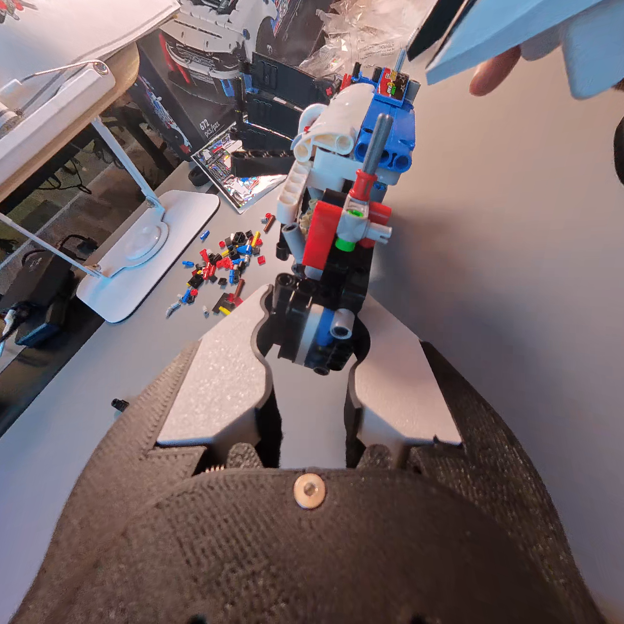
Question: Which is the more faraway one, the half-built lego model @ (341, 202) or the grey table @ (506, 304)?
Answer: The grey table.

Question: Which is the more faraway one, the surface at (94, 221) or the surface at (192, 98)?
Answer: The surface at (94, 221).

Question: Which is the more faraway one, the surface at (204, 21) or the surface at (42, 191)?
Answer: The surface at (42, 191).

Question: Which is the more faraway one, the surface at (335, 44) or the surface at (236, 132)?
Answer: The surface at (335, 44).

